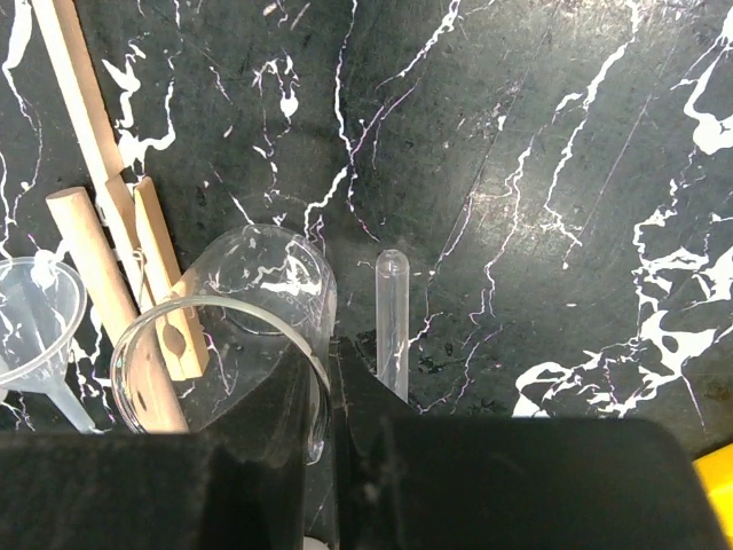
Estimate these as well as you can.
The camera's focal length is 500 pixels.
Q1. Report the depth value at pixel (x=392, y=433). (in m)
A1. 0.035 meters.

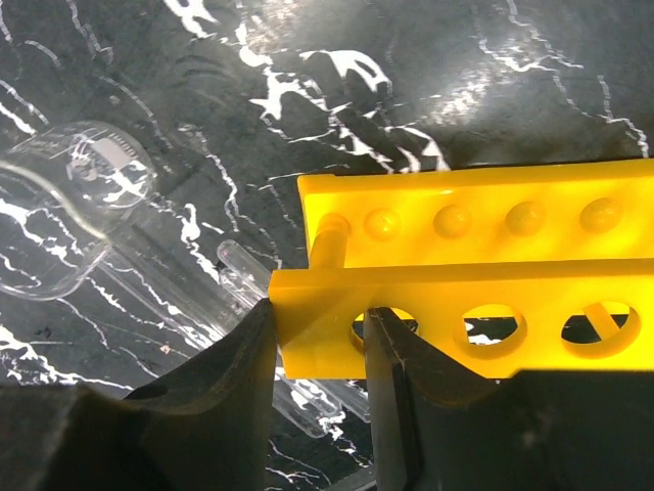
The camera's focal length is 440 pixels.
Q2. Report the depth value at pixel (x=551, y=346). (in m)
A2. 0.135 meters.

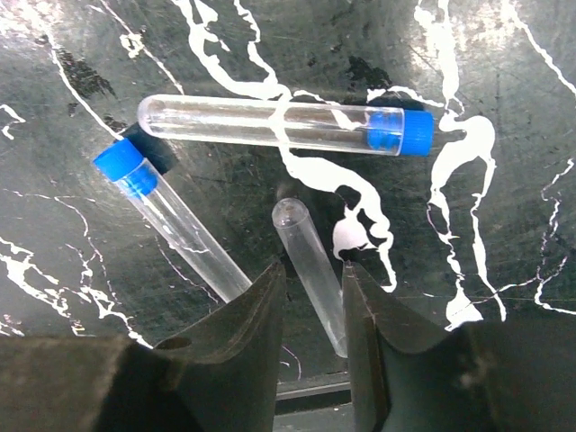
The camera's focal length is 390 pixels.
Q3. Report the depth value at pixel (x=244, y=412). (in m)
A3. 0.066 meters.

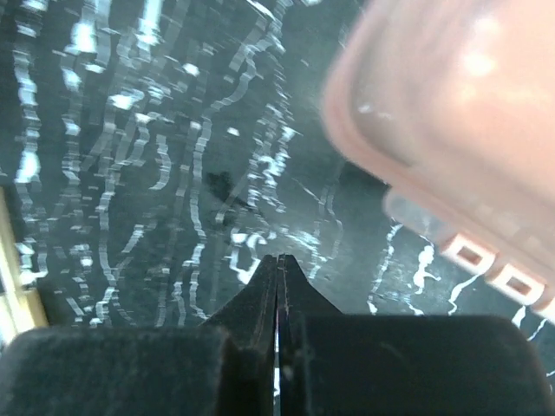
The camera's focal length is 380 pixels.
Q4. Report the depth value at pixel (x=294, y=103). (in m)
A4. 0.240 meters.

